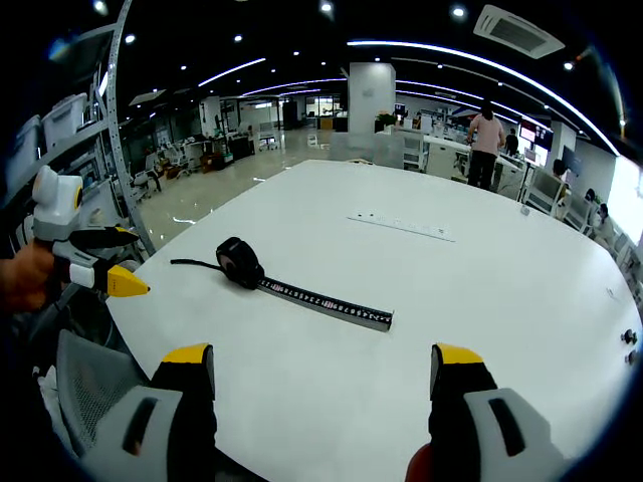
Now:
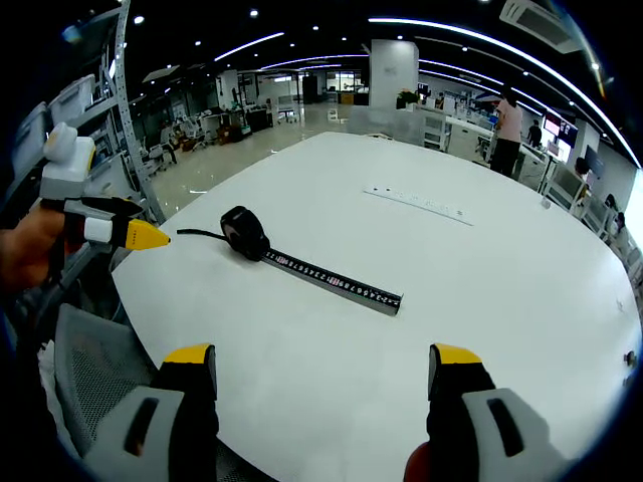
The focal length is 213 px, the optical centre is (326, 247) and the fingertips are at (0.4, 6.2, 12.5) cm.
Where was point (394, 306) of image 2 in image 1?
[386, 323]
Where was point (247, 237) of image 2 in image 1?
[242, 267]
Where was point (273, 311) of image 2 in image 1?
[272, 335]
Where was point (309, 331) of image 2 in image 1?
[308, 352]
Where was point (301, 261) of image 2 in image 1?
[296, 288]
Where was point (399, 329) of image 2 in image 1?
[392, 344]
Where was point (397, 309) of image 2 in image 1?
[389, 325]
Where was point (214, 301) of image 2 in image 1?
[213, 329]
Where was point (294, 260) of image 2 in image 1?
[289, 287]
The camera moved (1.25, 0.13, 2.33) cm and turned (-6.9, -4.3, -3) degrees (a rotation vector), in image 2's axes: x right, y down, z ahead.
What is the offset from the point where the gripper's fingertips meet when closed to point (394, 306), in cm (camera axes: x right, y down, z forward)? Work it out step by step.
Match in image 1: (386, 323)
Lens distortion: small
Without the rotation = (386, 323) rotated by (6.9, 4.3, 3) degrees = (398, 300)
Disparity in y = 300 - 306 = -6 px, too small to triangulate
Estimated depth ≈ 27.5 cm
Right of the camera ≈ 9.4 cm
Down from the camera ≈ 8.1 cm
From the fingertips = (right, down, depth) - fingertips = (9.4, 8.1, 27.5) - (0.4, 6.2, 12.5) = (9.0, 1.9, 15.0) cm
If I closed now, would that point be between the fingertips? no
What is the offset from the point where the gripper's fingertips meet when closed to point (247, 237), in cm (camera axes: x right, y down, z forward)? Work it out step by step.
Match in image 1: (242, 267)
Lens distortion: too large to triangulate
Estimated depth ≈ 33.4 cm
Right of the camera ≈ -12.9 cm
Down from the camera ≈ -1.7 cm
From the fingertips = (right, down, depth) - fingertips = (-12.9, -1.7, 33.4) - (0.4, 6.2, 12.5) = (-13.3, -7.9, 20.9) cm
If I closed now, would that point be between the fingertips? no
